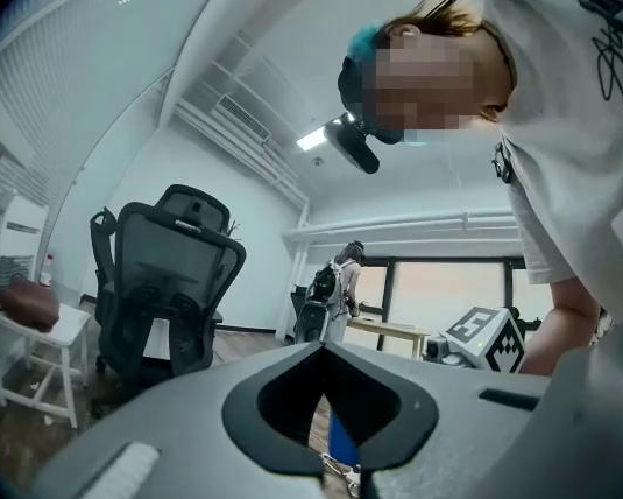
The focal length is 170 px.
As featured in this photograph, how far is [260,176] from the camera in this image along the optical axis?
117.31 inches

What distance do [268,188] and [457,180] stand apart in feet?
9.88

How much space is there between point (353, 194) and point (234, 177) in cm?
202.9

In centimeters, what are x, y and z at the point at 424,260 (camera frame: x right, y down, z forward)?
(164.4, 14.9, 226.3)

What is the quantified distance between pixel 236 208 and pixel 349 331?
268.7 centimetres

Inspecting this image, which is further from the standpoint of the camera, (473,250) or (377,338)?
(377,338)

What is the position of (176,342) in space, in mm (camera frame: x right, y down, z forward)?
(-521, 343, 534)

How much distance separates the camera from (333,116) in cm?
212.5

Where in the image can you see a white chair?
(32,337)

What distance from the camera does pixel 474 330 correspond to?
13.1cm

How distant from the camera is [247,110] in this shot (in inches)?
83.96

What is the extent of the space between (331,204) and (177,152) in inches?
104.84

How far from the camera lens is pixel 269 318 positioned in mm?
3070

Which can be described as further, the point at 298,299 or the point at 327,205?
the point at 327,205

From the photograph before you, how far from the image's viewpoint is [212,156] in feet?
7.94

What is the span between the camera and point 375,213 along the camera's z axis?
2.55 meters

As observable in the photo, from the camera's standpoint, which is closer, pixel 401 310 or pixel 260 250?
pixel 401 310

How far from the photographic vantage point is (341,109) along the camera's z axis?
201.5 centimetres
